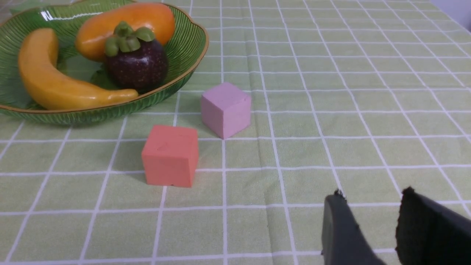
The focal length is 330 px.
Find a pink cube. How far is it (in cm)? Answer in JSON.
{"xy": [226, 109], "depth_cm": 30.2}
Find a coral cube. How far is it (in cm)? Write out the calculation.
Position in the image: (170, 155)
Endpoints: (167, 185), (172, 126)
Size in the image = sqrt((172 - 167)^2 + (185 - 126)^2) = 59 px
Physical size ≈ 4.9 cm
Distance from the camera = focal length * physical size / size in the image = 330 * 4.9 / 59 = 27.4 cm
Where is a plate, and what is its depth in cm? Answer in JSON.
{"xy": [184, 55], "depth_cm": 42.2}
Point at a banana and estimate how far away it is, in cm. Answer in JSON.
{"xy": [52, 81], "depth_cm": 32.2}
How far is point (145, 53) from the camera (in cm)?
34.3
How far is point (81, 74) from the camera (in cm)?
40.2
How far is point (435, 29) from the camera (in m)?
0.54
